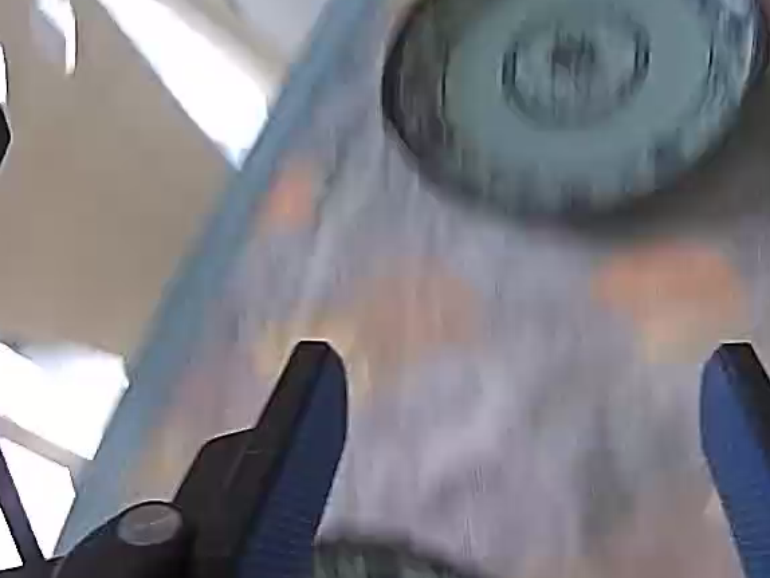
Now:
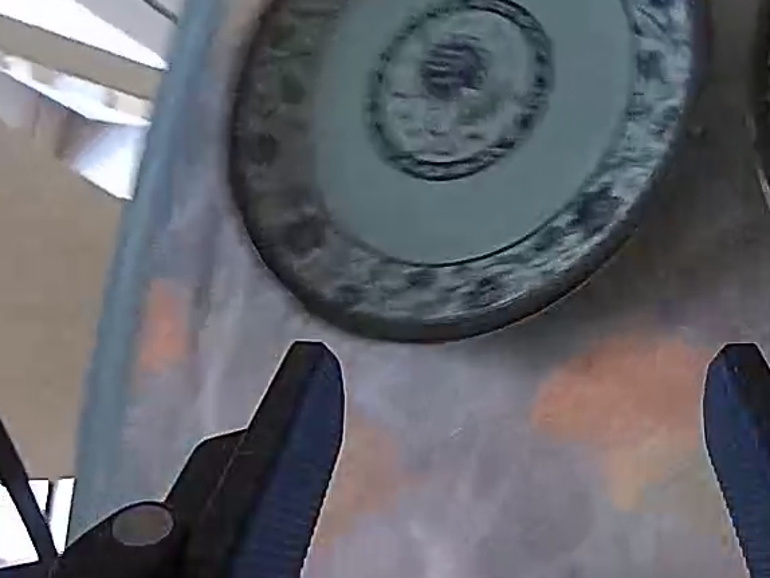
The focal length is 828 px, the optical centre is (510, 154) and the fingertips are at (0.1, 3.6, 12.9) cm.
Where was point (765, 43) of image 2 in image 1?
out of view
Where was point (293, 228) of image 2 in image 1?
[430, 132]
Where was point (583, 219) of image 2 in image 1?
[656, 161]
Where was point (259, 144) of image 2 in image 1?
[411, 73]
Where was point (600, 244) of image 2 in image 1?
[665, 179]
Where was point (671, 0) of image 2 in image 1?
[743, 35]
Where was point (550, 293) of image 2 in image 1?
[622, 206]
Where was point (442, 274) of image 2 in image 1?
[542, 180]
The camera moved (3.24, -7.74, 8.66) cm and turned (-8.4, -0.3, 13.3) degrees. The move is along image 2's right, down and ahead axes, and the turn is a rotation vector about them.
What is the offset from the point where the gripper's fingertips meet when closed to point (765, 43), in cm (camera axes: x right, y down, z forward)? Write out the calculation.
Match in image 1: out of view, so can't triangulate
Depth by eye ≈ 22.0 cm
Right of the camera ≈ 7.0 cm
Down from the camera ≈ -3.1 cm
Offset = (right, down, depth) - fingertips = (7.0, -3.1, 22.0) - (0.1, 3.6, 12.9) = (6.9, -6.7, 9.1) cm
Between the fingers? no
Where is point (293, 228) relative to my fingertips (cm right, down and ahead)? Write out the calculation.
Match in image 1: (430, 132)
Lens distortion: small
With the camera's turn undone = (430, 132) rotated by (8.4, 0.3, -13.3) degrees = (416, 29)
Parallax in y = 29 - 228 = -199 px
Pixels from centre = 29 - 154 = -125 px
Depth = (focal length · move down - pixels from centre · move ahead) / parallax = (828 · (-7.74) - (-125) · 8.66) / (-199) = (-6408.72 - (-1082.5)) / (-199) = -5326.22 / (-199) = 26.8 cm
Right of the camera ≈ -7.2 cm
Down from the camera ≈ 2.5 cm
Offset = (right, down, depth) - fingertips = (-7.2, 2.5, 26.8) - (0.1, 3.6, 12.9) = (-7.3, -1.1, 13.9) cm
Between the fingers? no
